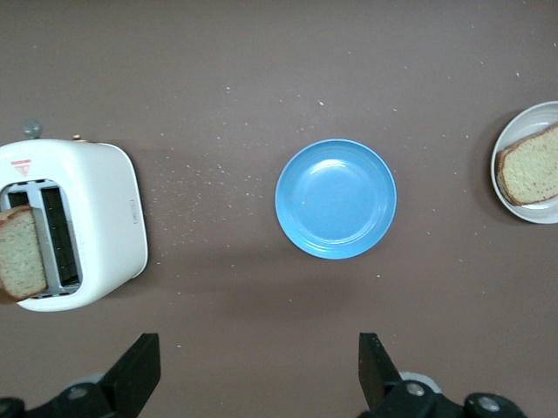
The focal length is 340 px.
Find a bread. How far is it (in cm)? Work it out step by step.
Pixel: (22, 272)
Edge pixels: (23, 205), (23, 299)
Span in the image = 299 − 205 = 94 px
Actual span ≈ 11.2 cm
Depth = focal length × actual span ÷ span in the image = 340 × 11.2 ÷ 94 = 40.5 cm
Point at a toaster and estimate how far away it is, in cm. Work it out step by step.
Pixel: (78, 185)
Edge pixels: (58, 139), (87, 304)
Span in the image = √((87 − 58)² + (304 − 139)²) = 168 px
Actual span ≈ 21.3 cm
Depth = focal length × actual span ÷ span in the image = 340 × 21.3 ÷ 168 = 43.1 cm
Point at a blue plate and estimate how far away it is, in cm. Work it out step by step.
Pixel: (336, 195)
Edge pixels: (275, 199), (396, 199)
Span in the image = 396 − 275 = 121 px
Actual span ≈ 19.7 cm
Depth = focal length × actual span ÷ span in the image = 340 × 19.7 ÷ 121 = 55.4 cm
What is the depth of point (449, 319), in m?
0.602
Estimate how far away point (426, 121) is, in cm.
55.9
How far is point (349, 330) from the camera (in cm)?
60.6
